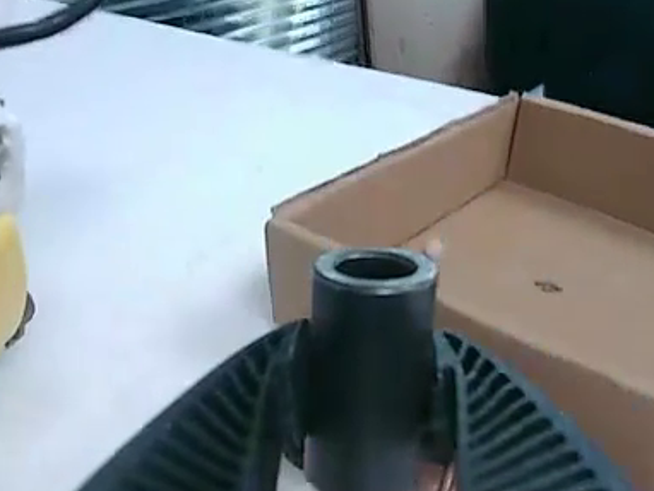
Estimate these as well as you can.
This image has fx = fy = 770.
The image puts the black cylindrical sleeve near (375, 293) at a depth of 11.2 cm.
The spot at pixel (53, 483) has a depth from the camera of 22.1 cm.
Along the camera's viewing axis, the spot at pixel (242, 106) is 51.6 cm out.
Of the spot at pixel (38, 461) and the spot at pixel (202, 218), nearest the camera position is the spot at pixel (38, 461).
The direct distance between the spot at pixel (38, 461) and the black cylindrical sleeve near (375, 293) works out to 15.5 cm.
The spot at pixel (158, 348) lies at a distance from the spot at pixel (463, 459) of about 19.6 cm.
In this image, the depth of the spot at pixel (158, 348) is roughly 27.7 cm.
